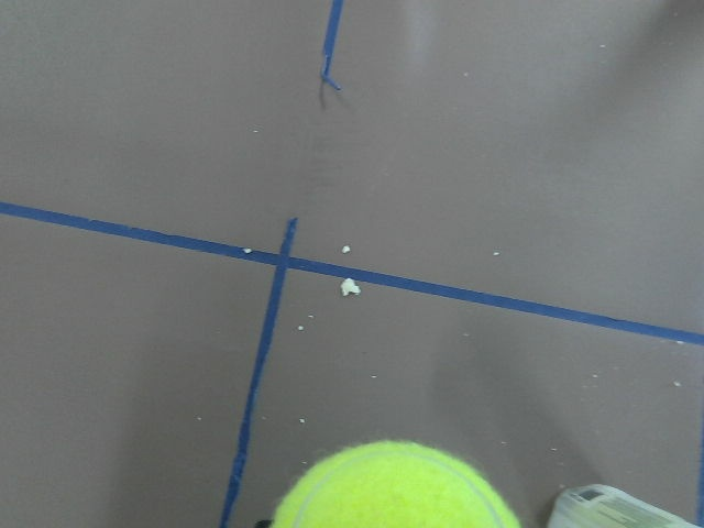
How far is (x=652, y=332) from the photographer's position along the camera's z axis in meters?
0.47

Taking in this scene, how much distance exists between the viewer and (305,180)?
0.46m

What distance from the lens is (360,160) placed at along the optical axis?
1.530 feet

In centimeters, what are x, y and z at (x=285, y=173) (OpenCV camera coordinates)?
(-6.0, -8.4, 45.8)

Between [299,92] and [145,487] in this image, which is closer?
[145,487]

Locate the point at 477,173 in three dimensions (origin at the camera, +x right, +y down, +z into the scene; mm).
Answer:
(116, -87, 475)

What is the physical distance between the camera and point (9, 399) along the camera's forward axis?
407 millimetres

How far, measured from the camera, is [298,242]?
1.473 ft

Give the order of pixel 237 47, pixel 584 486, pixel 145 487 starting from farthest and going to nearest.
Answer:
pixel 237 47 > pixel 584 486 > pixel 145 487

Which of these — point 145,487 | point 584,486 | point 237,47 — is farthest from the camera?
point 237,47

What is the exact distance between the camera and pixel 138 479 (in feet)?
1.33

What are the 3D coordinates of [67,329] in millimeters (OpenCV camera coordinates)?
(-234, 51, 420)

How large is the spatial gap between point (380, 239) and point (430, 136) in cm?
11.0

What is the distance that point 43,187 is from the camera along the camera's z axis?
0.44m

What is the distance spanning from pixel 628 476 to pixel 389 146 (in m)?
0.36

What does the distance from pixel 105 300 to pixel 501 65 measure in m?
0.42

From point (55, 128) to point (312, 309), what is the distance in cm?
27.6

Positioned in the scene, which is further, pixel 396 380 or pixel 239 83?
pixel 239 83

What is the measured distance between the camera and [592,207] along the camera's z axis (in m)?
0.48

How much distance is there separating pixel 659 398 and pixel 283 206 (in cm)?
37.6

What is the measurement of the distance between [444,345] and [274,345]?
0.482 feet

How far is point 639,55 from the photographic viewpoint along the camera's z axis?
0.51 metres

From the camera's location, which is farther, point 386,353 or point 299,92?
point 299,92
